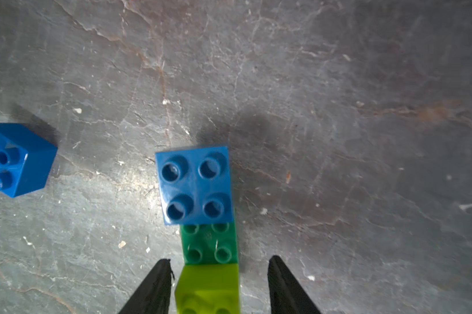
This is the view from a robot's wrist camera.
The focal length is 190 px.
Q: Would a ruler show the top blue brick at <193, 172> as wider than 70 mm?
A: no
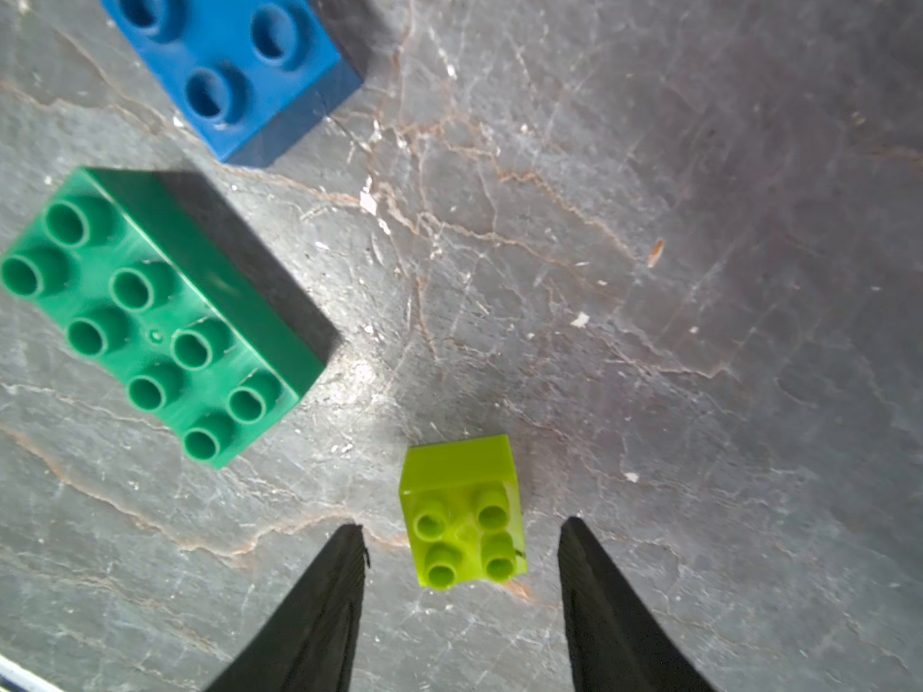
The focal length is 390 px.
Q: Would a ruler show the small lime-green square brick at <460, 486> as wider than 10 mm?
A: yes
